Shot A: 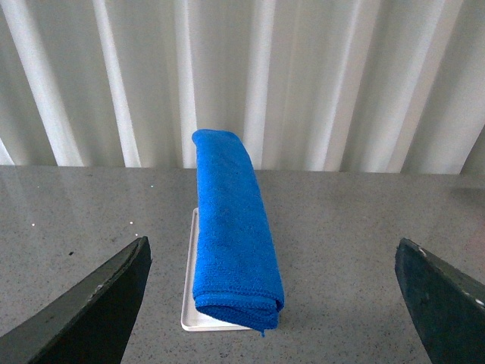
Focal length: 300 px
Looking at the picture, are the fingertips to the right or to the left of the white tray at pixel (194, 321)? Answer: right
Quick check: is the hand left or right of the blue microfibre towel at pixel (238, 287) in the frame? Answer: right
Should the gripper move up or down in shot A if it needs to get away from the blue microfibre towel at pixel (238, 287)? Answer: up
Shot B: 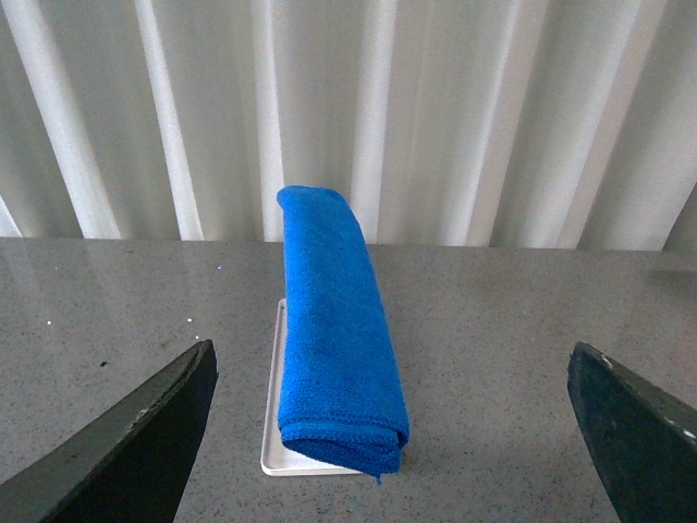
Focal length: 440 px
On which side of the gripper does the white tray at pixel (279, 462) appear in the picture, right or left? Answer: left
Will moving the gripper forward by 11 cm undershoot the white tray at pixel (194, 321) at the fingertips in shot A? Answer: yes
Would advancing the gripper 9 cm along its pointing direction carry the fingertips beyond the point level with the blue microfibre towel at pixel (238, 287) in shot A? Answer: no
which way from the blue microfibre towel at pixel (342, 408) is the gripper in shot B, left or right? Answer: right
